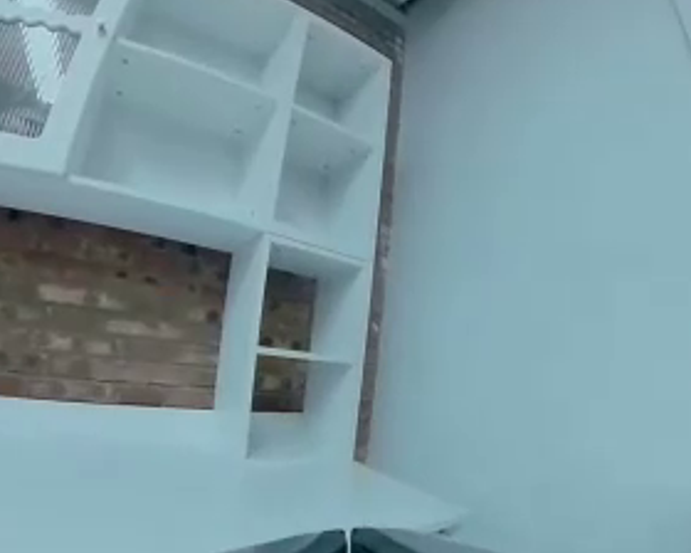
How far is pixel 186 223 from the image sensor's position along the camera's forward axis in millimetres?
781

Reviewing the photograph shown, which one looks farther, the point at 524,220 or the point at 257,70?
the point at 257,70

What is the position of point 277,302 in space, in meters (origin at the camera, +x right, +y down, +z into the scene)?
(-0.202, 0.074, 1.101)

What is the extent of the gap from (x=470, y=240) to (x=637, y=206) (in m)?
0.471

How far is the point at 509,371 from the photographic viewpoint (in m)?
0.891

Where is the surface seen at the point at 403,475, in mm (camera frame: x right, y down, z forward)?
(192, 632, 1075)

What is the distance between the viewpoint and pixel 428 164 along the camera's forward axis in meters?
1.326

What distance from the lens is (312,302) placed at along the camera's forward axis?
1171 mm

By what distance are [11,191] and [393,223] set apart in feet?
3.806

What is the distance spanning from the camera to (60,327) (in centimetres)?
75.7

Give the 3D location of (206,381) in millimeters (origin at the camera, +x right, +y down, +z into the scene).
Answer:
(-382, 277, 947)

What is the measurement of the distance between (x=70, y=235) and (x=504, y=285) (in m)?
1.112

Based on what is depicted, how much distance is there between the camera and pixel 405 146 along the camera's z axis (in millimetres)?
1451

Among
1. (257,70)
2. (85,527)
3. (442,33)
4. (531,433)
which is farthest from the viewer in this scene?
(442,33)

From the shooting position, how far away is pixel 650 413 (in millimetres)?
598

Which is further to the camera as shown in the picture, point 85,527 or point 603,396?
point 603,396

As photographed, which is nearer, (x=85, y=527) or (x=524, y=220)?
(x=85, y=527)

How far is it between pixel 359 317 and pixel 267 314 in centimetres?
30.5

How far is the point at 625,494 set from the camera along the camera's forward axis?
1.894 ft

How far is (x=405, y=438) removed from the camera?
3.641ft

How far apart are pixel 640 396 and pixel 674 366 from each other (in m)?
0.092

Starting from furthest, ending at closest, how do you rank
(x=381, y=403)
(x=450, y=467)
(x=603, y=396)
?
(x=381, y=403)
(x=450, y=467)
(x=603, y=396)

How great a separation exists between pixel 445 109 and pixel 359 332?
0.899m
